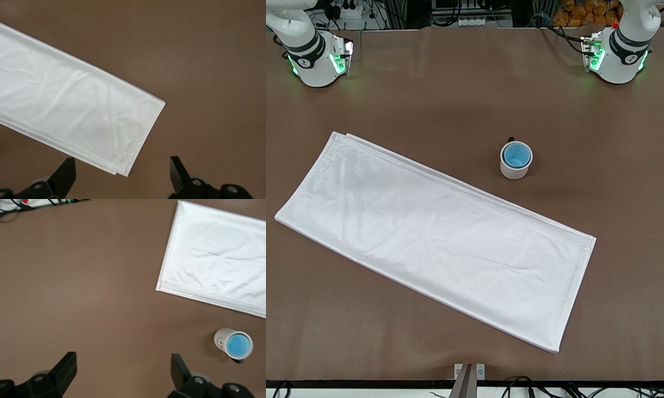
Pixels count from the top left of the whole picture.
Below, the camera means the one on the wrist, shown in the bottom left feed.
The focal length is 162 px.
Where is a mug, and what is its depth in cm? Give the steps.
Location: (220, 337)
Edge pixels: (225, 353), (242, 331)
Span in the image = √((242 − 225)² + (353 − 331)²) = 28 px
Actual span ≈ 9.3 cm
Distance = focal length × actual span / span in the image = 162 × 9.3 / 28 = 53.8 cm
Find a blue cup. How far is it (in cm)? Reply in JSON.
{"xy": [239, 345], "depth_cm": 54.3}
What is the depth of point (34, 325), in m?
0.622
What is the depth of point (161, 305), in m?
0.620
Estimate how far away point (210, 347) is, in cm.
62.7
